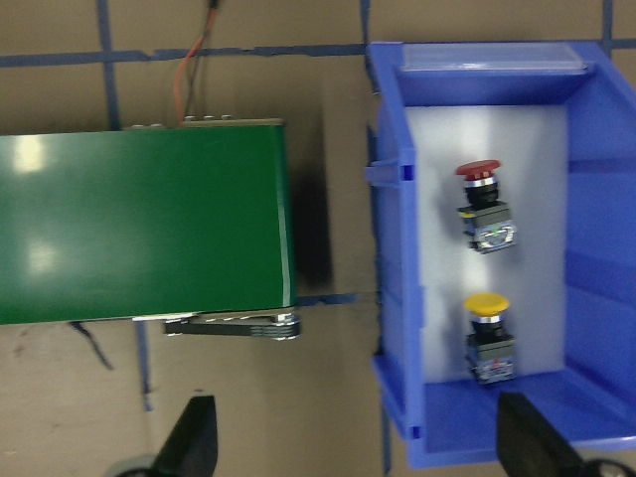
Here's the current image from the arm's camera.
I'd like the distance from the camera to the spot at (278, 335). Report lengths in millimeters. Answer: about 391 mm
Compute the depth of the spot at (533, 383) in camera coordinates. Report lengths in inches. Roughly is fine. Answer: about 17 in
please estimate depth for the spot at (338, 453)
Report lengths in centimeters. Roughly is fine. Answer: about 49 cm
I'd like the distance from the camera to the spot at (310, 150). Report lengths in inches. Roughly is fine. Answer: about 17 in
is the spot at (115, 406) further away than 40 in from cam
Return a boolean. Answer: false
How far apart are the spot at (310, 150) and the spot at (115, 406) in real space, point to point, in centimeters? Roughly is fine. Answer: about 32 cm
